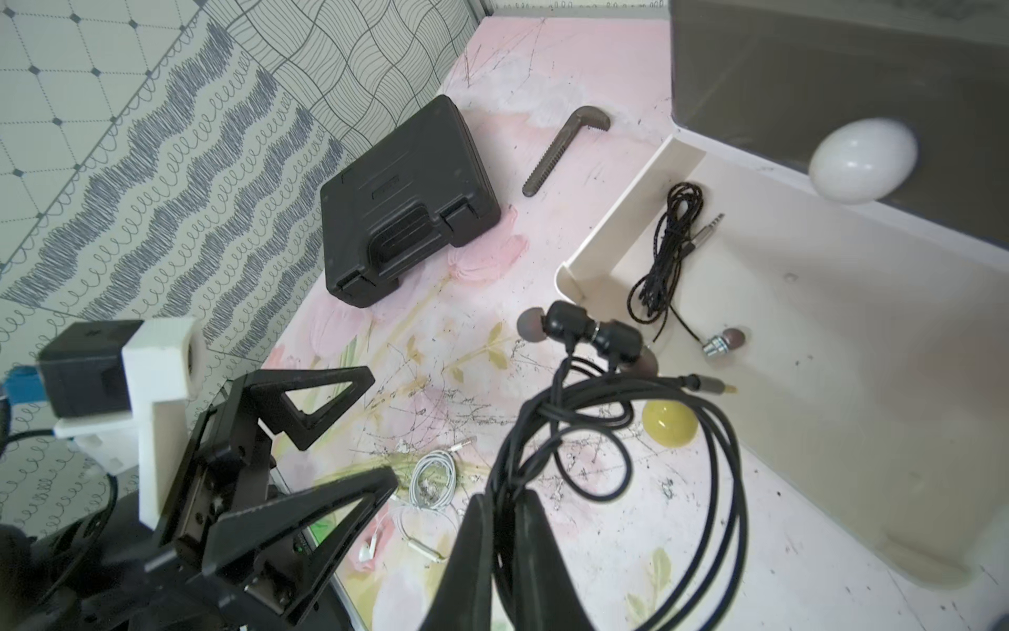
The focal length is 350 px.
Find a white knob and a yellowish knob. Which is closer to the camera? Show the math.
White knob: at (863, 161), depth ≈ 12.6 cm
Yellowish knob: at (667, 419), depth ≈ 19.1 cm
Comparison: 12.6 < 19.1
Closer to the camera: white knob
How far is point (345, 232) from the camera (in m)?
0.454
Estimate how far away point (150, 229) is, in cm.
42.8
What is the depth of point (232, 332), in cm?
54.5
